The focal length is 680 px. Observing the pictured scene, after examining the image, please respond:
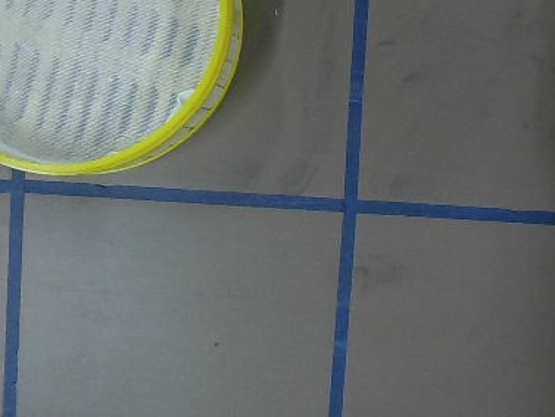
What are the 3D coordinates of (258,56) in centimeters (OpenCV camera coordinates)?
(-1.4, -11.0, 48.9)

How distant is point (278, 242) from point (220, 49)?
0.491 ft

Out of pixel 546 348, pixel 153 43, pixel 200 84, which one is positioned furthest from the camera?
pixel 546 348

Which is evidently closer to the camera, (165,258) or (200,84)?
(200,84)

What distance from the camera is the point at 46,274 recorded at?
0.52 metres

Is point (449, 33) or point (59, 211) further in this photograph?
point (59, 211)

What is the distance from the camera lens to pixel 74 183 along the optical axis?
50.7cm

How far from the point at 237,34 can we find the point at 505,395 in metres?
0.33

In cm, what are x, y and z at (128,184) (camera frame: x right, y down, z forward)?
(-10.8, -1.8, 50.5)

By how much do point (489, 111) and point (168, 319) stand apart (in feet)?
0.92

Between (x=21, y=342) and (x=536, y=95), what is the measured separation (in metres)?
0.42

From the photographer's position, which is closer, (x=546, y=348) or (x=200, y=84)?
(x=200, y=84)

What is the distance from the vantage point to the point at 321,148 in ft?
1.62

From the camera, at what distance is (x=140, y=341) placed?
518 mm

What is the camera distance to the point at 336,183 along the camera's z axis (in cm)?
49.6

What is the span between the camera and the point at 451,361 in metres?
0.51

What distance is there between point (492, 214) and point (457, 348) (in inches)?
4.06

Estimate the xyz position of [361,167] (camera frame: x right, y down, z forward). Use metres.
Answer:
(0.061, -0.030, 0.494)

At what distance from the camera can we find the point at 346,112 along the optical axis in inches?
19.28

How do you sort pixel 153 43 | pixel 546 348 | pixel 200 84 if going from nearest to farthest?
1. pixel 200 84
2. pixel 153 43
3. pixel 546 348

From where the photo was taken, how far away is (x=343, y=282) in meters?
0.50

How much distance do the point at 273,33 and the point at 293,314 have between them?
20.7cm

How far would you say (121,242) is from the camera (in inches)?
20.10
